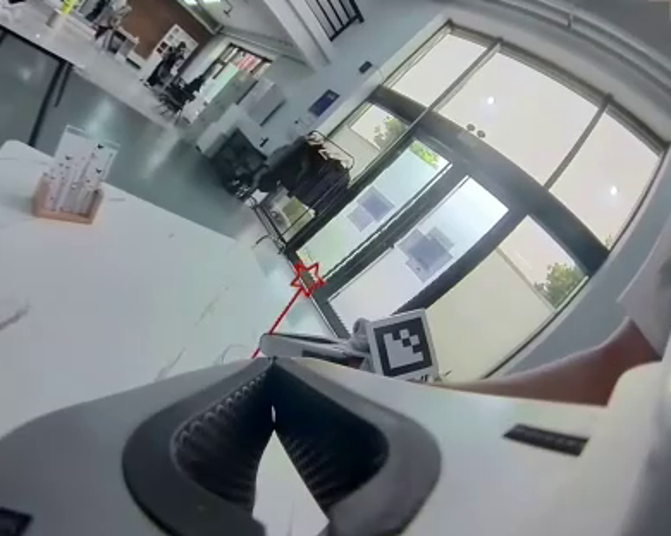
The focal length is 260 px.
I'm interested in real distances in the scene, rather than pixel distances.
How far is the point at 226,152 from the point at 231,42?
355.6 centimetres

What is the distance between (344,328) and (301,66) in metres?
4.399

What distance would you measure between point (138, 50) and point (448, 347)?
8.017 m

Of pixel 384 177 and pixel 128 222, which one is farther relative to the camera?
pixel 384 177

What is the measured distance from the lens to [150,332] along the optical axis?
31.6 centimetres

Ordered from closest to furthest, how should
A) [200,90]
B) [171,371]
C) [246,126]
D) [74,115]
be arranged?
[171,371] < [74,115] < [246,126] < [200,90]

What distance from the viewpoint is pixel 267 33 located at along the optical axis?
3955mm

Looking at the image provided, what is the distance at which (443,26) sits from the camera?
10.500 feet

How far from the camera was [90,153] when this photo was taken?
24.5cm

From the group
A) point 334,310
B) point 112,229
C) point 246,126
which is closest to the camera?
point 112,229

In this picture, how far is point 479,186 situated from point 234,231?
9.297ft

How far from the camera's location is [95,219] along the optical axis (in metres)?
0.322

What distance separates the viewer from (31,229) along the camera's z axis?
20.1 cm

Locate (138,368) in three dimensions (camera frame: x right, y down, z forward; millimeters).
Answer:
(-242, 141, 266)

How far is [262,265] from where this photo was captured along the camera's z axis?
2.730 m

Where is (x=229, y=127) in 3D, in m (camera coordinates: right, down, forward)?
(-1.624, -2.260, 3.541)

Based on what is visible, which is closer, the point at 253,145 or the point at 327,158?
the point at 327,158

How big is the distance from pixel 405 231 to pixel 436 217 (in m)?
0.384

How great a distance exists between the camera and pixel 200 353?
38.0 cm

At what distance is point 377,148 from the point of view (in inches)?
133.38

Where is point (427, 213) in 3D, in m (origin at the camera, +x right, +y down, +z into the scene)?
(1.076, -0.601, 3.012)

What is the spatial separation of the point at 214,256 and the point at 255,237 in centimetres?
267.0

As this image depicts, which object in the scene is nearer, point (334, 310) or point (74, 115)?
point (74, 115)
